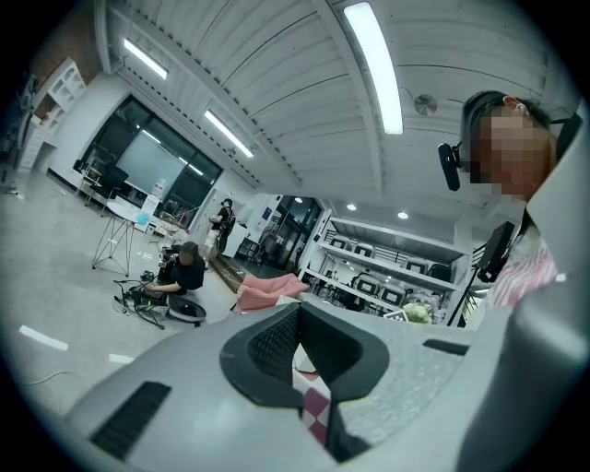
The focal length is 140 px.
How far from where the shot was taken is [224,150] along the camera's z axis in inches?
139.63

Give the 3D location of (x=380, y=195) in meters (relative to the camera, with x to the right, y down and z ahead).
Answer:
(1.569, -0.710, 2.300)

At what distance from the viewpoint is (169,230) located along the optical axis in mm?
2437

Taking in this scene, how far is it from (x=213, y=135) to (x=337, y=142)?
3312 millimetres

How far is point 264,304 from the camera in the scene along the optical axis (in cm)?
143.3

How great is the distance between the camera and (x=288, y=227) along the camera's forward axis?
6472 mm

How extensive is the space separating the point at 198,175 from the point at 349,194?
167.10 inches

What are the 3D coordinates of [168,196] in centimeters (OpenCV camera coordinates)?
(-354.4, -104.2, 301.0)

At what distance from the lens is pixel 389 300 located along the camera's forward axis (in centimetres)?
144.7

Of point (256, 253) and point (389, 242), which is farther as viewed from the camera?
point (256, 253)

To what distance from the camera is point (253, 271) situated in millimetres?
4258

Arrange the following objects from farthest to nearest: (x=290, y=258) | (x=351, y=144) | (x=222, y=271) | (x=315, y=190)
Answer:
(x=290, y=258) > (x=315, y=190) > (x=222, y=271) > (x=351, y=144)

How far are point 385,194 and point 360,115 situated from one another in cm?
154.9

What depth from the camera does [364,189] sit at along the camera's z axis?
103.00 inches

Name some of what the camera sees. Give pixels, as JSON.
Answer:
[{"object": "person", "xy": [187, 272]}]

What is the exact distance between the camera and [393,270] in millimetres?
1479

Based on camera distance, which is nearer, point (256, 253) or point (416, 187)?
point (416, 187)

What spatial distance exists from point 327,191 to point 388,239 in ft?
5.90
